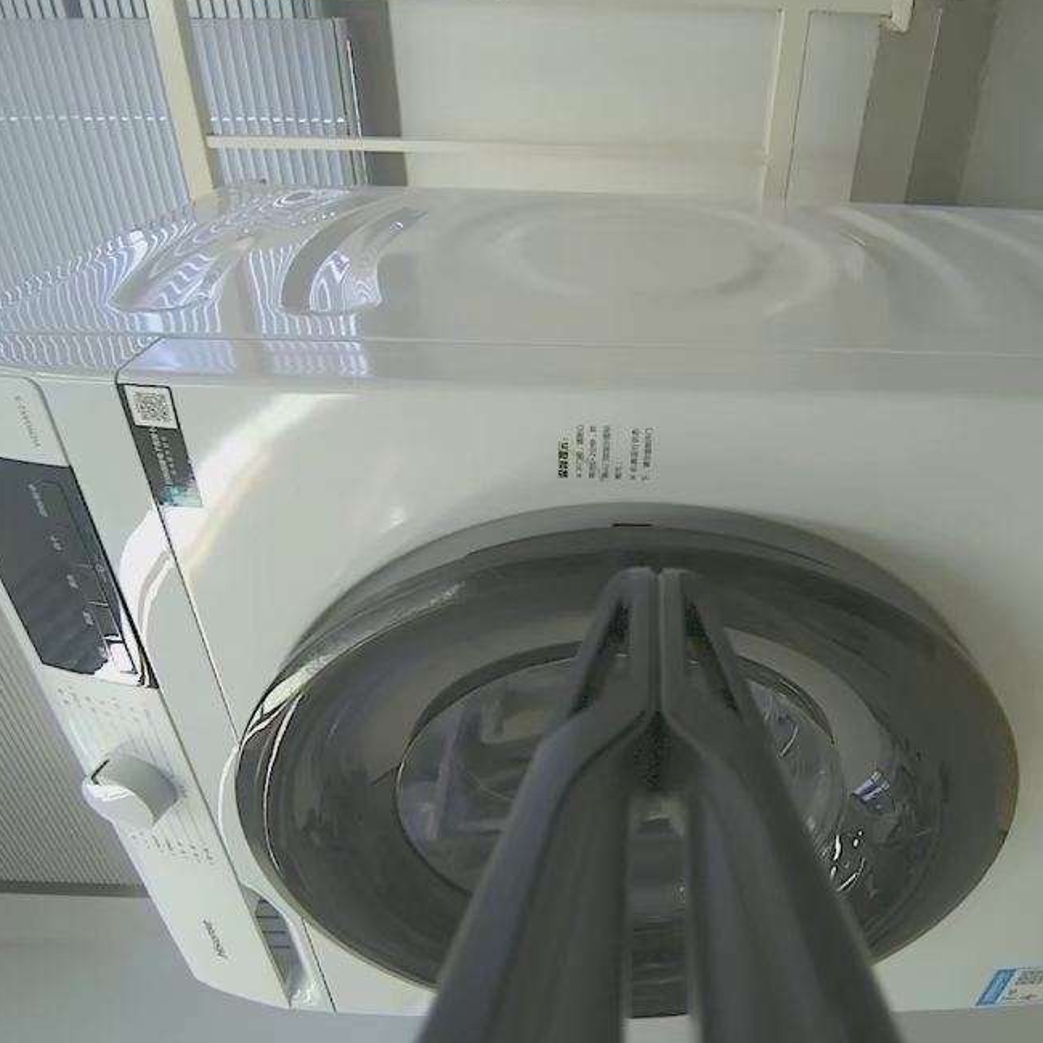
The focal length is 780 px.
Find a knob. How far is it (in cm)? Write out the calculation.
Pixel: (130, 791)
Endpoints: (101, 763), (156, 819)
Span in pixels = sqrt((156 - 101)^2 + (819 - 763)^2) = 78 px
Real span ≈ 5.0 cm
Depth = focal length * real span / span in pixels = 780 * 5.0 / 78 = 50.0 cm
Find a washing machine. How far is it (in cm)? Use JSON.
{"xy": [1022, 470], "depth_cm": 38.1}
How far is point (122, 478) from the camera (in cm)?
37.8
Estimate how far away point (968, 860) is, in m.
0.471
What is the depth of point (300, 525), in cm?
39.0
